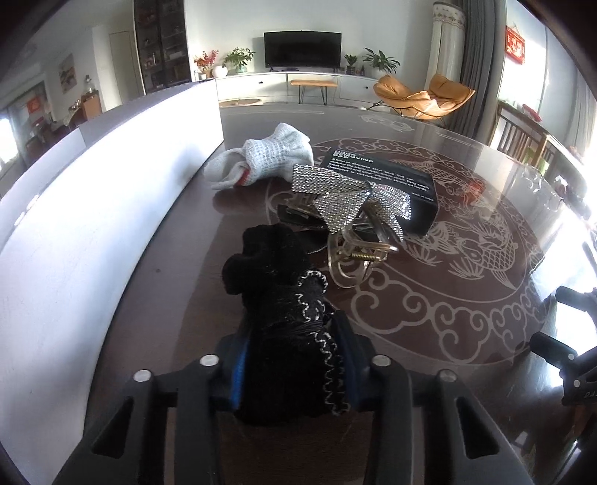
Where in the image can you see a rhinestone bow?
(351, 202)

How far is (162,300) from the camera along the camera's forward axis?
122mm

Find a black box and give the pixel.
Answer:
(388, 179)

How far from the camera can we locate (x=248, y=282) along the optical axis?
9.6 cm

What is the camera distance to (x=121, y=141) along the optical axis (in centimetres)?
11.4

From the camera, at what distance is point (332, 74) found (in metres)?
1.922

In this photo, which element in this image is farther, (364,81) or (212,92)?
(364,81)

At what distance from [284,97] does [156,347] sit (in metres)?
2.841

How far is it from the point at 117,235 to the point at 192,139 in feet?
0.476

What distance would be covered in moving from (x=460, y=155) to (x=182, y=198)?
0.372 m

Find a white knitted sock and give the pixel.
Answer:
[269, 157]

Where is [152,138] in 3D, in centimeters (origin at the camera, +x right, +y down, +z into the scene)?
(-11.9, -10.2, 14.8)

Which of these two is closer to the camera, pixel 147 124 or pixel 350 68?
pixel 147 124

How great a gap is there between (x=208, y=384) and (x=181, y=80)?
3367 millimetres

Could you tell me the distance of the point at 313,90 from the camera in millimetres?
2063

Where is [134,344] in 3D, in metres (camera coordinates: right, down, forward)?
(-0.092, 0.050, 0.103)

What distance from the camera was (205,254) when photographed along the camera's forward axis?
0.144m

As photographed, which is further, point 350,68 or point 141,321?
point 350,68

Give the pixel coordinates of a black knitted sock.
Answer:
(276,291)

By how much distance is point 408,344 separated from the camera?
9.9 centimetres

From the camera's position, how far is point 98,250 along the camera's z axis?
0.112 m

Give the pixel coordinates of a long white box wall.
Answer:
(93, 209)
